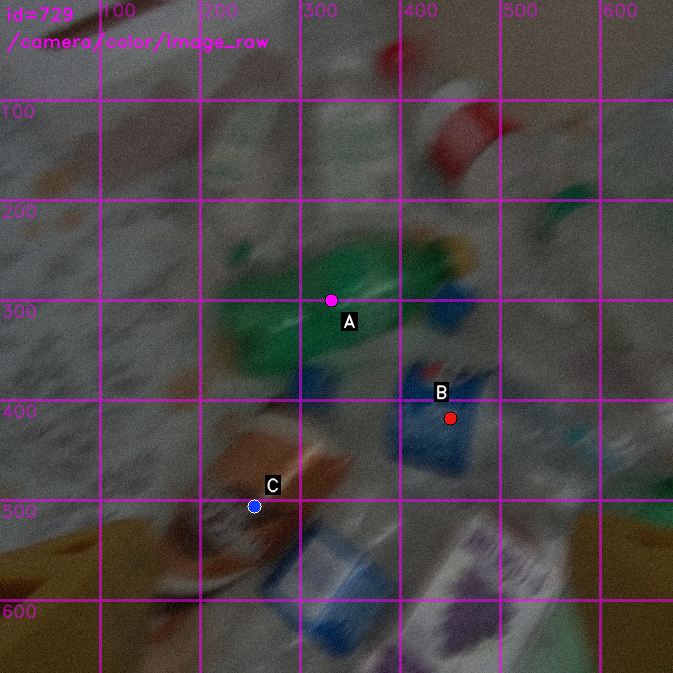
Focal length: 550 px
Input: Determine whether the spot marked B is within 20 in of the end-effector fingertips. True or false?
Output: True
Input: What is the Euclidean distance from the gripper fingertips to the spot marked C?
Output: Roughly 7.6 in
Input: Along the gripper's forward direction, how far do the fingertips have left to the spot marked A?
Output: Roughly 9.0 in
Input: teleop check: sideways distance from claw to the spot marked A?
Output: Left by 0.6 in
